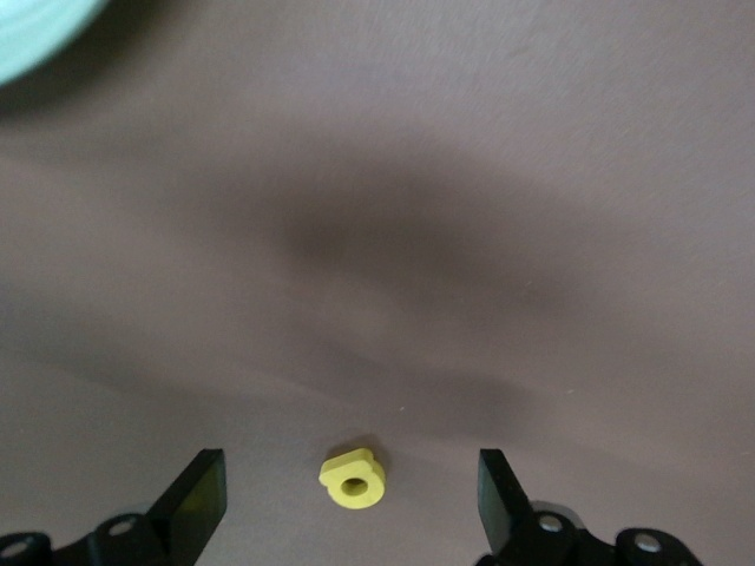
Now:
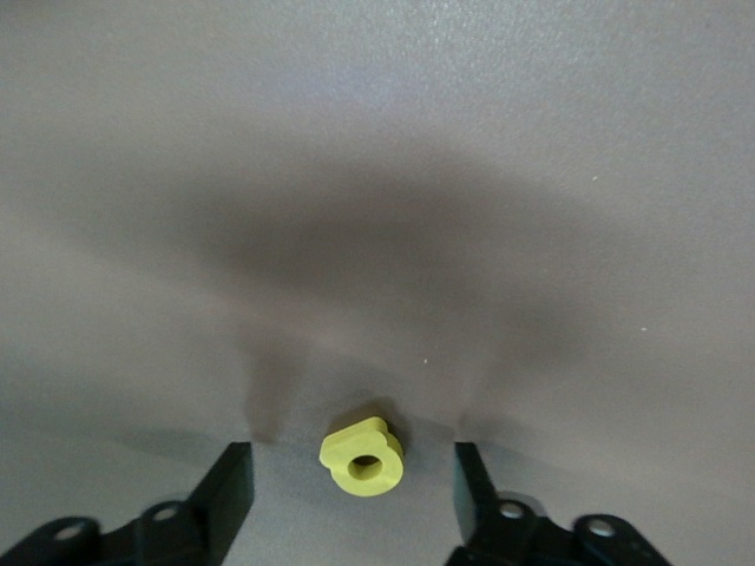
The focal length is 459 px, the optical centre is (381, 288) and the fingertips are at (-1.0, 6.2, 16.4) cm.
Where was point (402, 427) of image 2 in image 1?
[385, 456]
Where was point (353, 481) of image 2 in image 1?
[345, 497]
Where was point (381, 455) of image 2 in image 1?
[367, 478]
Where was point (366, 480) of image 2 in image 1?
[355, 496]
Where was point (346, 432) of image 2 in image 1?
[340, 459]
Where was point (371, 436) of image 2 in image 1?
[359, 464]
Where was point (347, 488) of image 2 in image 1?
[340, 502]
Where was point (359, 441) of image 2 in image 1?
[350, 467]
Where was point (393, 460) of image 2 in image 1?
[376, 482]
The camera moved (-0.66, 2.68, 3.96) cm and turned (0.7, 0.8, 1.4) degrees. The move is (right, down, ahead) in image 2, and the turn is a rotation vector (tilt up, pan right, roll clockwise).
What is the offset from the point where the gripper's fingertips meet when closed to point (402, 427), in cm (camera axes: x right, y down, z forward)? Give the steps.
Same point in image 1: (385, 456)
Lens distortion: small
Without the rotation = (385, 456) rotated by (-0.7, -0.8, -1.4) degrees = (383, 462)
Parallax in y = 462 - 427 = 35 px
Pixels from centre = 462 - 288 = 174 px
Depth = (focal length * move down - pixels from centre * move ahead) / parallax = (459 * 2.68 - 174 * 3.96) / 35 = (1230.12 - 689.04) / 35 = 541.08 / 35 = 15.5 cm
Right of the camera = (x - centre x) * depth / focal length = (402 - 381) * 15.5 / 459 = 0.7 cm
Down from the camera = (y - centre y) * depth / focal length = (427 - 288) * 15.5 / 459 = 4.7 cm
From the fingertips = (right, down, depth) - fingertips = (0.7, 4.7, 15.5) - (-1.0, 6.2, 16.4) = (1.7, -1.5, -0.9) cm
Between the fingers? maybe
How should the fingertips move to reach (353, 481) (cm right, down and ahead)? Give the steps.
Same point in image 1: (345, 497)
Lens distortion: small
Without the rotation = (345, 497) rotated by (-0.7, -0.8, -1.4) degrees = (344, 505)
Parallax in y = 505 - 481 = 24 px
Pixels from centre = 505 - 288 = 217 px
Depth = (focal length * move down - pixels from centre * move ahead) / parallax = (459 * 2.68 - 217 * 3.96) / 24 = (1230.12 - 859.32) / 24 = 370.8 / 24 = 15.5 cm
Right of the camera = (x - centre x) * depth / focal length = (353 - 381) * 15.5 / 459 = -0.9 cm
Down from the camera = (y - centre y) * depth / focal length = (481 - 288) * 15.5 / 459 = 6.5 cm
From the fingertips = (right, down, depth) - fingertips = (-0.9, 6.5, 15.5) - (-1.0, 6.2, 16.4) = (0.1, 0.3, -0.9) cm
Between the fingers? yes
